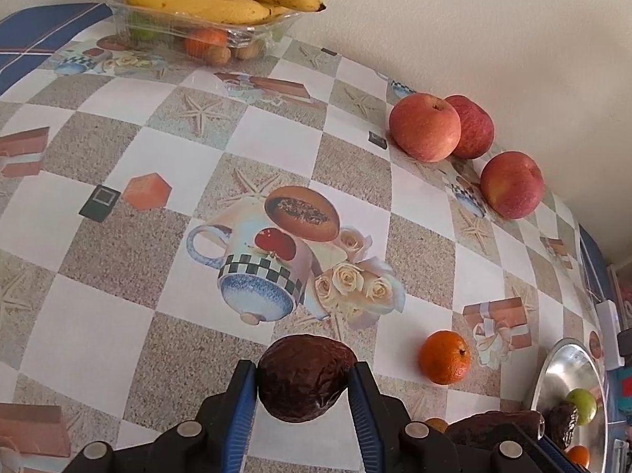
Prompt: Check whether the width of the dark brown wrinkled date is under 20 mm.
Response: no

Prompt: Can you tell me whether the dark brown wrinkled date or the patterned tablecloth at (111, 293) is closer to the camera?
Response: the dark brown wrinkled date

